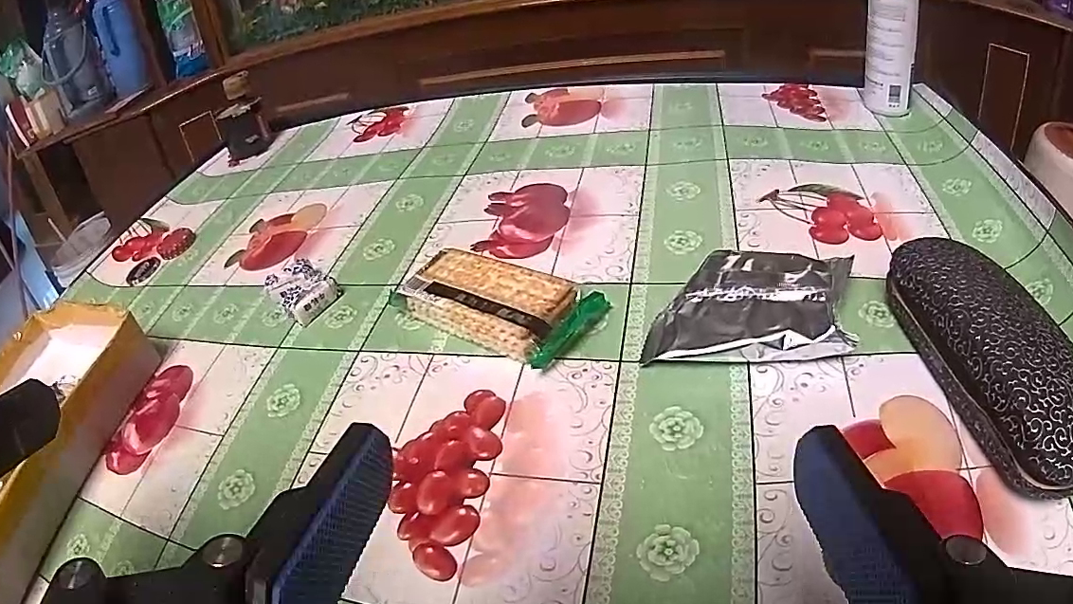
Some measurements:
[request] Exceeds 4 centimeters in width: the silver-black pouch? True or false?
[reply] true
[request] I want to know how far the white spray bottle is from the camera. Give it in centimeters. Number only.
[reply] 40.8
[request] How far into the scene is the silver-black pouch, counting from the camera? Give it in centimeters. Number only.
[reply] 26.0
